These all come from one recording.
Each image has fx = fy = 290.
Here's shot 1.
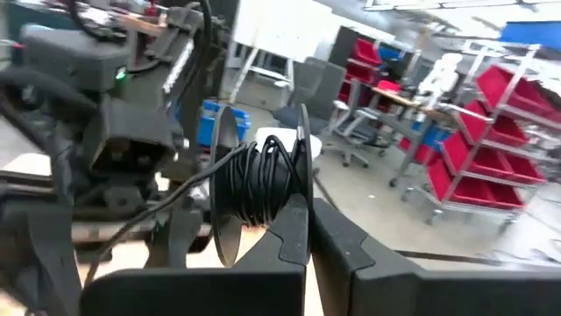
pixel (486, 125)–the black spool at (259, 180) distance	2.96 meters
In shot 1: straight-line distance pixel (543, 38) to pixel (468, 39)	2.96 meters
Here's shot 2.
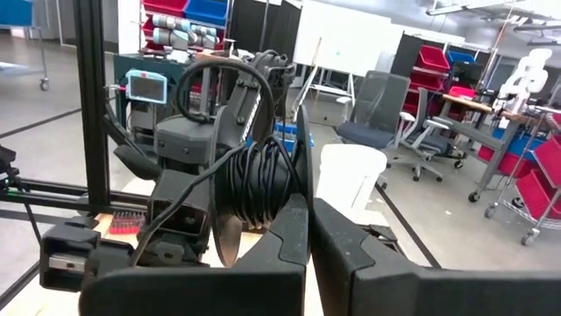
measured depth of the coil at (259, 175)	0.12 meters
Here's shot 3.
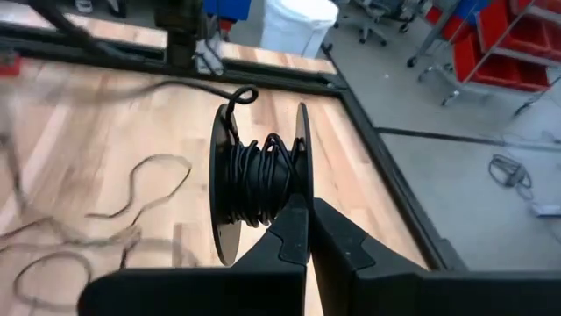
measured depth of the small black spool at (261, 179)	0.12 meters
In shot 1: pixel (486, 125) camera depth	2.46 meters
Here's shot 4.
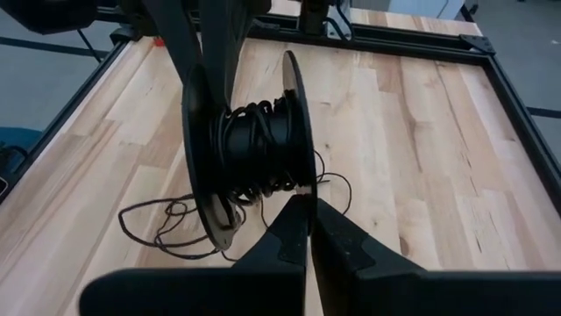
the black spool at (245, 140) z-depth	0.11 meters
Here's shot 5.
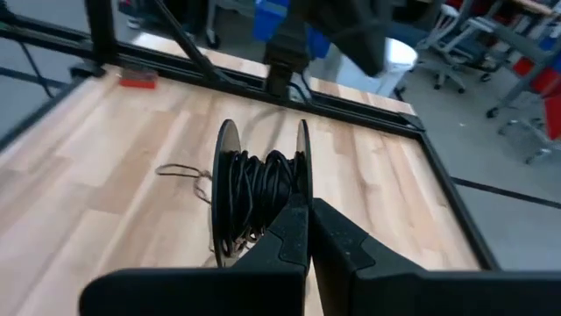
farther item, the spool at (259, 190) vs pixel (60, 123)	Pixel (60, 123)
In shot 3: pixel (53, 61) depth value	0.49 meters
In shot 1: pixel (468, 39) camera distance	4.74 meters
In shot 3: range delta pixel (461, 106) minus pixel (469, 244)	1.22 meters
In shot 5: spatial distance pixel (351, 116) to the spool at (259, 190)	0.57 meters
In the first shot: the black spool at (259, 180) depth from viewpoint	0.12 meters
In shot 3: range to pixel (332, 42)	2.93 meters
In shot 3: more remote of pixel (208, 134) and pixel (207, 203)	Pixel (208, 134)
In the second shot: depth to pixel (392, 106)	2.77 meters
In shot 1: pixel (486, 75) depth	2.57 meters
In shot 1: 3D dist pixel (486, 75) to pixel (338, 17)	2.68 meters
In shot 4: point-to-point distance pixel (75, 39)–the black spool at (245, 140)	2.22 meters
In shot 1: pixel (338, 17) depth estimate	4.55 meters
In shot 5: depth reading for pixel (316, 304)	0.34 meters
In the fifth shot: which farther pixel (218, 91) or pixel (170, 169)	Pixel (218, 91)
